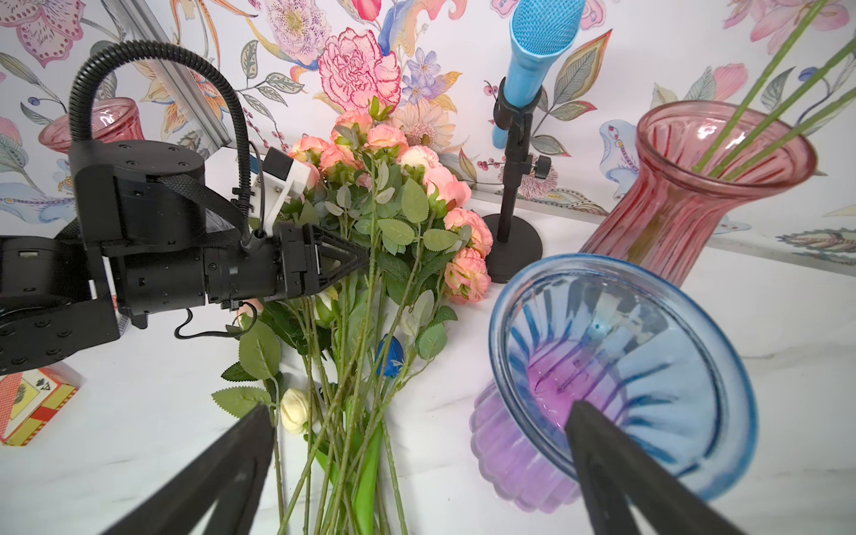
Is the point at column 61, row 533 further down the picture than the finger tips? yes
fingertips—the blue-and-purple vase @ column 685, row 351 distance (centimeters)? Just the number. 12.8
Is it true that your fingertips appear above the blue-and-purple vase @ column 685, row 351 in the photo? no
